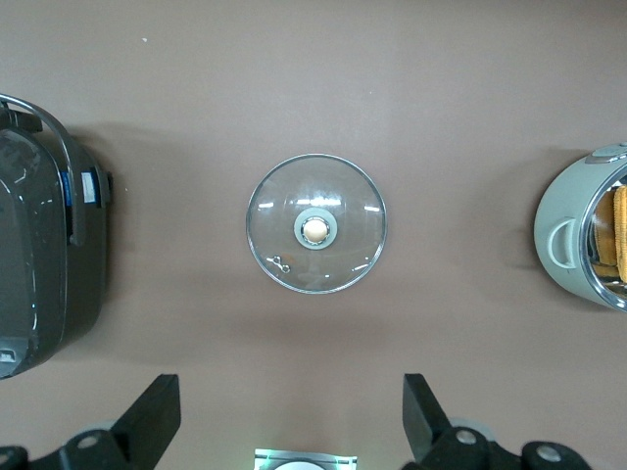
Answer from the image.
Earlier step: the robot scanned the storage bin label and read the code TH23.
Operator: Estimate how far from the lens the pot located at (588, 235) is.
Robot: 53.7 cm.
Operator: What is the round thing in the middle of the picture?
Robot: a glass lid
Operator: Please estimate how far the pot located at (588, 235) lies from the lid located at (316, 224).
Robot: 39.5 cm.
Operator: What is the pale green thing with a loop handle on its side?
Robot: a pot
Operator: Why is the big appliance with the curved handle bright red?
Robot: It isn't red; the appliance with the curved handle is black or dark grey.
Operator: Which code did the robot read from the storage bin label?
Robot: TH23
